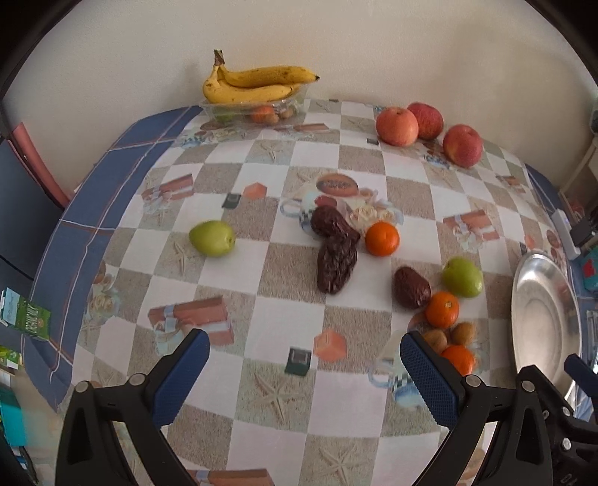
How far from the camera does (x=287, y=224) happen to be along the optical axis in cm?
24.5

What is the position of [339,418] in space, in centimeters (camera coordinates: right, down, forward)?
(3.1, 13.0, 15.9)

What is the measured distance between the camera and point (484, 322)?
7.49 inches

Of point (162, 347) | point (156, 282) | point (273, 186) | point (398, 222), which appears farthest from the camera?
point (273, 186)

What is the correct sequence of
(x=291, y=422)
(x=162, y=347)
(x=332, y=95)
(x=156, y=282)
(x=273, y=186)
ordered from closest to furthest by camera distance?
(x=291, y=422), (x=162, y=347), (x=156, y=282), (x=273, y=186), (x=332, y=95)

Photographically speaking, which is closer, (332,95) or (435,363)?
(435,363)

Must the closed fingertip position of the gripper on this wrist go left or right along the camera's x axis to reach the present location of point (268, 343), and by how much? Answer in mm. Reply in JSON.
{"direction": "left", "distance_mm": 30}

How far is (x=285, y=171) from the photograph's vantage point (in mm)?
281

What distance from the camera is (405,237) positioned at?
9.34 inches

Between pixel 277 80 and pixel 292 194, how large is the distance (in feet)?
0.740

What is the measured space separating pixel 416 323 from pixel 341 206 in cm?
15.0

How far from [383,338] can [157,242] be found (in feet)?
0.885

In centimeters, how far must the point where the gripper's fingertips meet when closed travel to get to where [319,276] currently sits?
7.5

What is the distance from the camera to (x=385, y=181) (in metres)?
0.269

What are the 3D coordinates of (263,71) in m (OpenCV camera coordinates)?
(-0.066, -0.323, 0.282)

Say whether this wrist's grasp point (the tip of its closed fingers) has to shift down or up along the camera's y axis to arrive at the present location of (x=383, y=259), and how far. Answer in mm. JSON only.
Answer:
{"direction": "up", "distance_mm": 39}

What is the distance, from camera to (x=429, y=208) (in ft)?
0.828

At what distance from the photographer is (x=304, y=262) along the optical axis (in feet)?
0.740

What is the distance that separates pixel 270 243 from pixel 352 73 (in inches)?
15.28

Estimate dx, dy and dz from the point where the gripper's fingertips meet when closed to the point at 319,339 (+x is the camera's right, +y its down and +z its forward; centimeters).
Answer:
(1.5, 3.1, 6.1)

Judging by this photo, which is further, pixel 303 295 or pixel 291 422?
pixel 303 295

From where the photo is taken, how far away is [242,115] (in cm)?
32.9

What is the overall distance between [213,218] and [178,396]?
0.711ft

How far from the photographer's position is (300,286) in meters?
0.214

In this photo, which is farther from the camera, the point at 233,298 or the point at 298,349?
the point at 233,298

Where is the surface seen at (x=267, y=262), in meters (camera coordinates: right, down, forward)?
(-0.035, -0.001, 0.226)

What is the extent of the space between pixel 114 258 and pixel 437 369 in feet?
1.127
